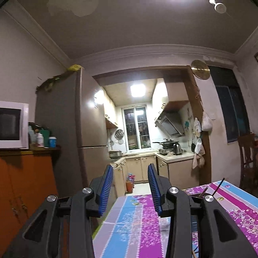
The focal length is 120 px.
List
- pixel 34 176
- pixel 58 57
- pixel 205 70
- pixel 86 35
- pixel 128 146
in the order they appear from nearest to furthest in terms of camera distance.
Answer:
1. pixel 34 176
2. pixel 86 35
3. pixel 58 57
4. pixel 205 70
5. pixel 128 146

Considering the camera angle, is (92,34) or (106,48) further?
(106,48)

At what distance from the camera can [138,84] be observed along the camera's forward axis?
2.572 metres

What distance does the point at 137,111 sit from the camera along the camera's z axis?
3.883 m

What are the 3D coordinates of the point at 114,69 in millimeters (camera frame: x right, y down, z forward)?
(-209, -877, 1650)

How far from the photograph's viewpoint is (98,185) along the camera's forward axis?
0.288 feet

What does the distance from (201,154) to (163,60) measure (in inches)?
58.38

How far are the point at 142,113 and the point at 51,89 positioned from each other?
312.0 centimetres

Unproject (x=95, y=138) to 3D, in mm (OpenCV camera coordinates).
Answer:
(-304, 81, 1089)

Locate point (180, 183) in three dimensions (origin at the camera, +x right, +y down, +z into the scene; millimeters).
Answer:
(797, 832, 1623)

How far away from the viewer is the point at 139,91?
292.3cm

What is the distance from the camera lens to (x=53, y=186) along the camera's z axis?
72.7 cm

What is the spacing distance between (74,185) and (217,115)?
1.941 meters

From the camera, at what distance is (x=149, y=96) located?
3307mm

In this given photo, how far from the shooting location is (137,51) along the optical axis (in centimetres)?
162.4

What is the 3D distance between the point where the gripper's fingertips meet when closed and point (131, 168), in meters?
3.163

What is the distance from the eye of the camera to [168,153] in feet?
7.160

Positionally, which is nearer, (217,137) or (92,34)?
(92,34)

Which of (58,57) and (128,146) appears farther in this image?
(128,146)

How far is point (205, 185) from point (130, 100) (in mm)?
3156

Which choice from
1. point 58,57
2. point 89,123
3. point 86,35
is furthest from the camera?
point 58,57

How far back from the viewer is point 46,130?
824 millimetres

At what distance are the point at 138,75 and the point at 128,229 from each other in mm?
1827

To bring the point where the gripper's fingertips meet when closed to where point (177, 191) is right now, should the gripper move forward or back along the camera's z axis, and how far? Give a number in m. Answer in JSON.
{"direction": "back", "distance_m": 0.056}

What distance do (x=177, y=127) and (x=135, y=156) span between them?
1.375m

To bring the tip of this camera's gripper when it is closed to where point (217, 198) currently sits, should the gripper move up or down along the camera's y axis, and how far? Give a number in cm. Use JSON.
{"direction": "down", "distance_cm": 32.2}

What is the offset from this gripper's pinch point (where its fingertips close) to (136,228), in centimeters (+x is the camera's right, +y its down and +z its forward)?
(2.9, 37.1, 25.3)
